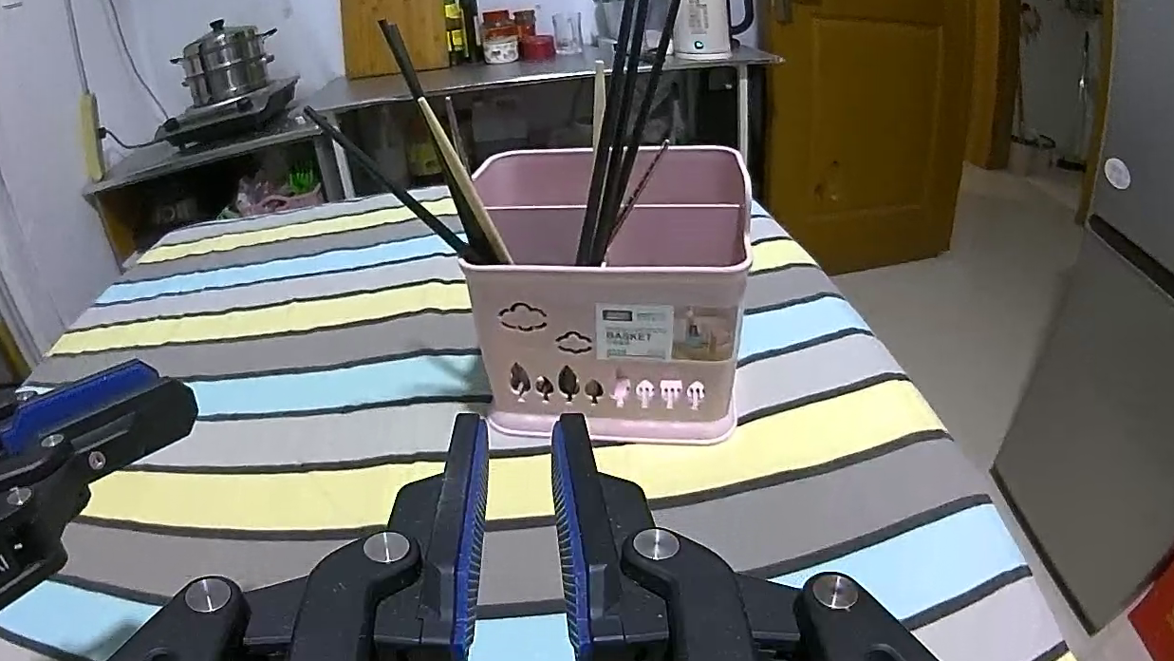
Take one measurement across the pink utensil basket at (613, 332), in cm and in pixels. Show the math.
True size ≈ 13.6 cm
Edge pixels: (470, 294), (744, 294)
Size in pixels = 744 − 470 = 274 px
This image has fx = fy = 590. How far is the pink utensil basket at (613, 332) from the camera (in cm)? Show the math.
Distance from the camera = focal length × true size ÷ size in pixels = 590 × 13.6 ÷ 274 = 29.3 cm
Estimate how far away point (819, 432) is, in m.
0.290
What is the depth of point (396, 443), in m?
0.335
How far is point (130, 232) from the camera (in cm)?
141.1
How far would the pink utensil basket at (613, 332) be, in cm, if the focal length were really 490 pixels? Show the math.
Distance from the camera = focal length × true size ÷ size in pixels = 490 × 13.6 ÷ 274 = 24.3 cm
